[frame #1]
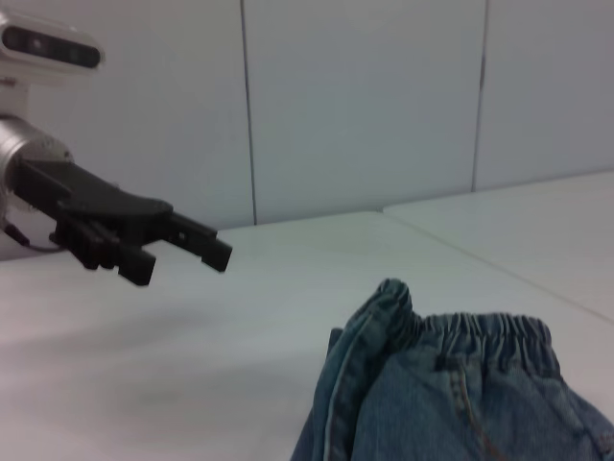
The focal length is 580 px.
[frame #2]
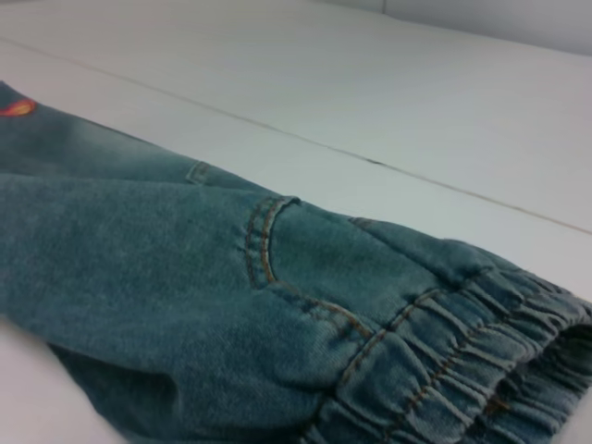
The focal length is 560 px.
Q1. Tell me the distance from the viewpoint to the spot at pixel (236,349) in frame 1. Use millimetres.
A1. 458

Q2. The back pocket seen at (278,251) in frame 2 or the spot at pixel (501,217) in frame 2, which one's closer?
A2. back pocket seen at (278,251) in frame 2

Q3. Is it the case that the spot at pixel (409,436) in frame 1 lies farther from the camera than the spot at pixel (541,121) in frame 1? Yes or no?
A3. no

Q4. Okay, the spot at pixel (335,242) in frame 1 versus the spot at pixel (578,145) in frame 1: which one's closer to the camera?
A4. spot at pixel (335,242) in frame 1

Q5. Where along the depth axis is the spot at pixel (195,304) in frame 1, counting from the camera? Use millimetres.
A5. 541

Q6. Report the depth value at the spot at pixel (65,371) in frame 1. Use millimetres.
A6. 437

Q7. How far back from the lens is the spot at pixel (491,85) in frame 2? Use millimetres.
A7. 633

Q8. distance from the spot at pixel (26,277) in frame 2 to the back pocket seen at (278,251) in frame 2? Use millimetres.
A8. 128

